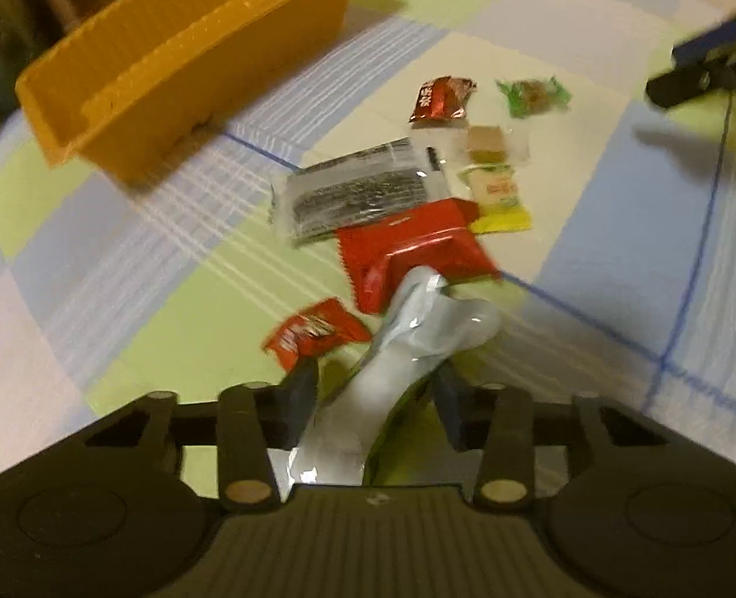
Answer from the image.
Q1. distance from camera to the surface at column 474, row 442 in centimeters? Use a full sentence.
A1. Seen from the camera, the surface at column 474, row 442 lies at a depth of 9.6 cm.

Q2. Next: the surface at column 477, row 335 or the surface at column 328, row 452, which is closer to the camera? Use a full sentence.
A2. For the surface at column 477, row 335 versus the surface at column 328, row 452, closer to the camera is the surface at column 328, row 452.

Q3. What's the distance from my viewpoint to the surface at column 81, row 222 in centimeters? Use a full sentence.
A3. Looking through the camera, the surface at column 81, row 222 is about 24.8 cm away.

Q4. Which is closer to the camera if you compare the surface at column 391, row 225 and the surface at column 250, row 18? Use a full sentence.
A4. Between the surface at column 391, row 225 and the surface at column 250, row 18, the one that comes first in depth is the surface at column 391, row 225.

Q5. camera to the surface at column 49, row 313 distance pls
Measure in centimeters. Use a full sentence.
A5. From the viewpoint of this photo, the surface at column 49, row 313 is 21.8 cm away.

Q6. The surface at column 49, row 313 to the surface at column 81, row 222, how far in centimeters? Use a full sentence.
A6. From the surface at column 49, row 313 to the surface at column 81, row 222 it is 6.8 cm.

